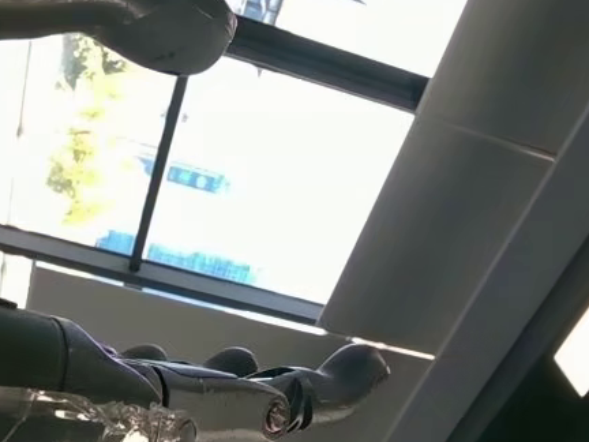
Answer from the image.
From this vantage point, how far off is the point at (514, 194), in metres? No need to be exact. 2.08 metres.
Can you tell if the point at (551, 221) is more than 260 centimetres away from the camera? No.
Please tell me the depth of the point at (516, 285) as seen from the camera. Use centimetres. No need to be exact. 218 centimetres.
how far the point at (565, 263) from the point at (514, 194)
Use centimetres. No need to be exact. 32 centimetres.
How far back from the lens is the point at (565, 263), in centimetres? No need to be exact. 215 centimetres.
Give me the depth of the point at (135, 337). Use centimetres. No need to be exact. 222 centimetres.
